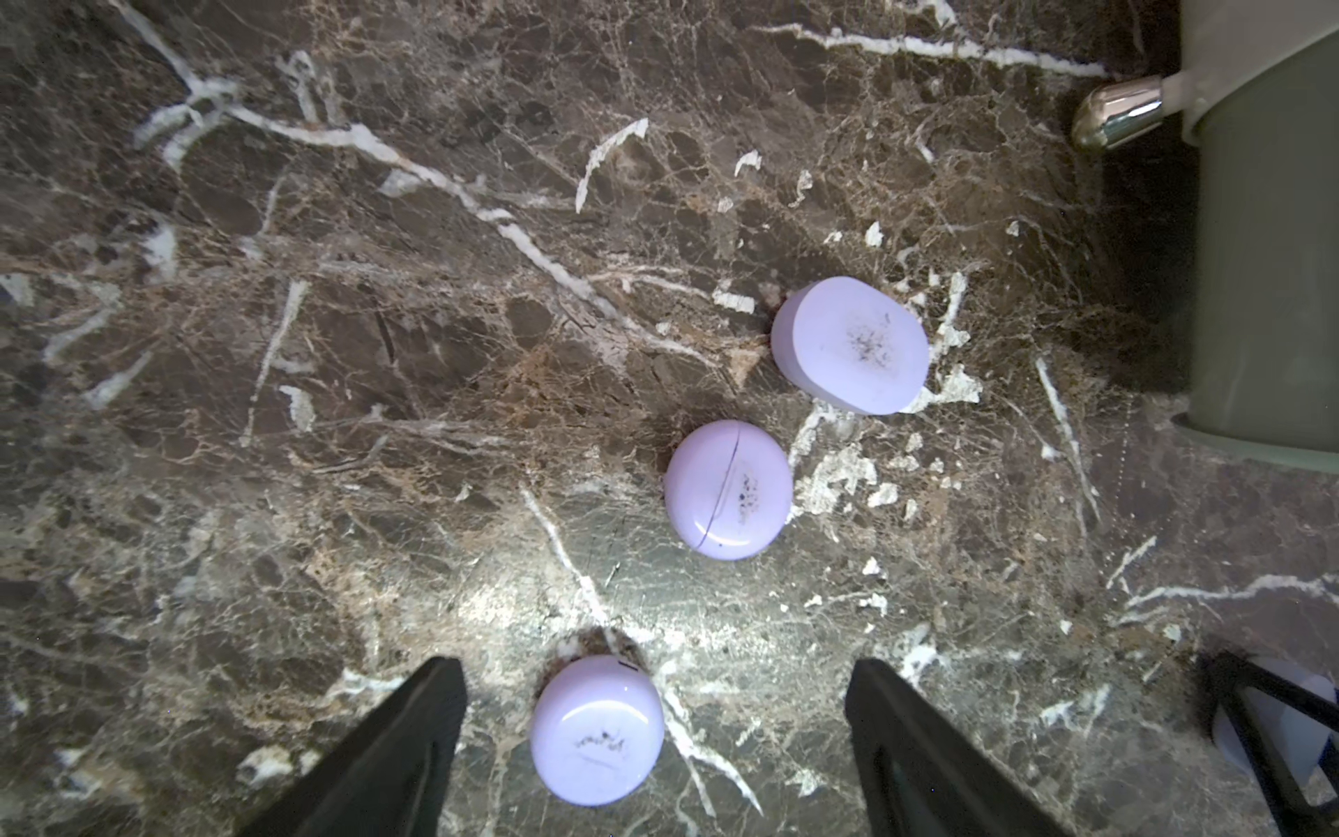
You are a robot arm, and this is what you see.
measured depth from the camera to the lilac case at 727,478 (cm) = 17
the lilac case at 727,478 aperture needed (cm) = 5
